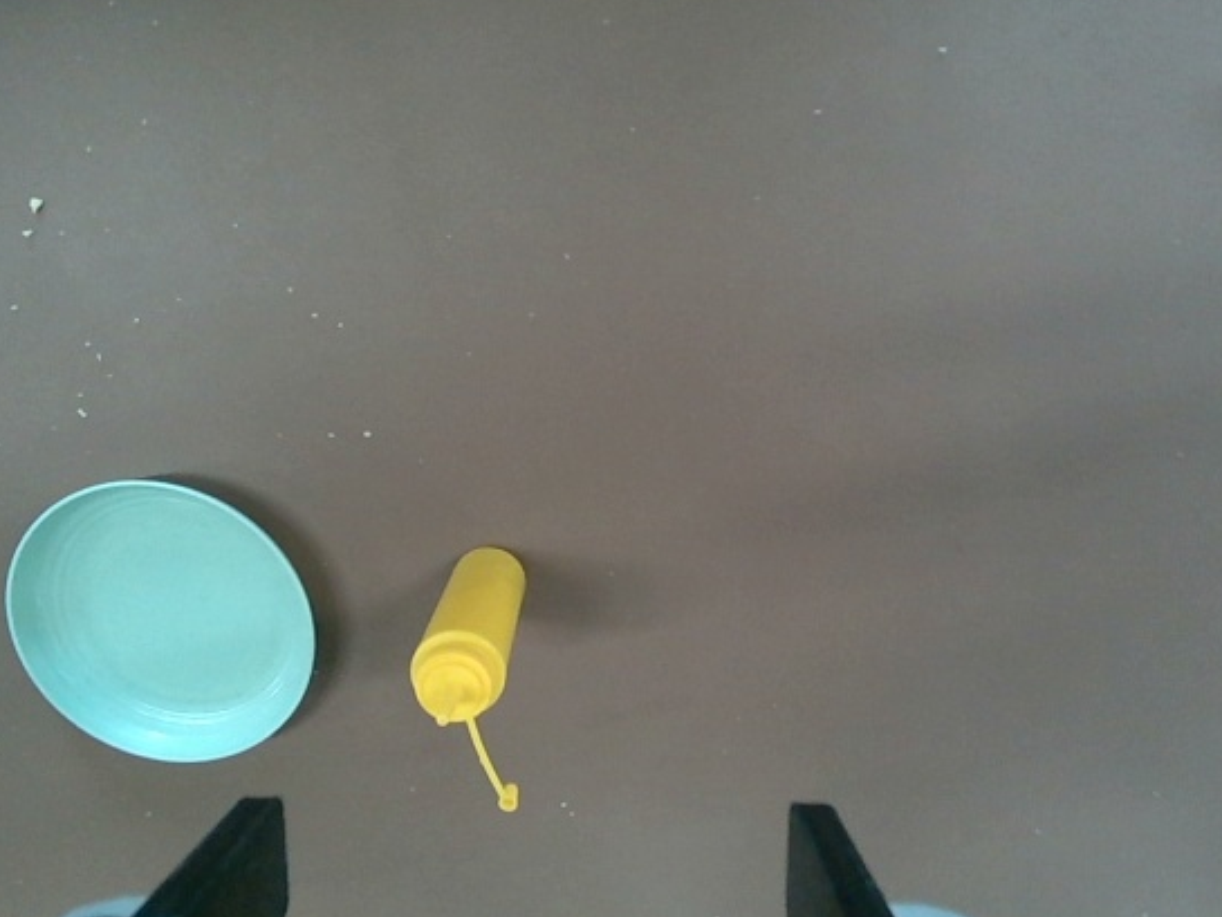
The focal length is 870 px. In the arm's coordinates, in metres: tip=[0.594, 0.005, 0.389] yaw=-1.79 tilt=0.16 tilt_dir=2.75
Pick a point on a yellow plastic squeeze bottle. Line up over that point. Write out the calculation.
Yellow plastic squeeze bottle: at (465, 651)
Where the gripper would land: (594, 435)
Error right in the picture ≈ -0.062 m
Error up in the picture ≈ -0.081 m
Picture right, in the arm's axes = (cos(yaw), sin(yaw)) = (cos(-1.79), sin(-1.79)) = (-0.217, -0.976)
Picture up, in the arm's axes = (-sin(yaw), cos(yaw)) = (0.976, -0.217)
Move = error right · picture right + error up · picture up = -0.062 · (-0.217, -0.976) + (-0.081) · (0.976, -0.217) = (-0.066, 0.078) m
Goal = tip + move = (0.594, 0.005) + (-0.066, 0.078) = (0.528, 0.083) m
Length of the move = √((-0.066)² + 0.078²) = 0.102 m
Lined up already (within 0.02 m)? 0.102 ≥ 0.02, so no
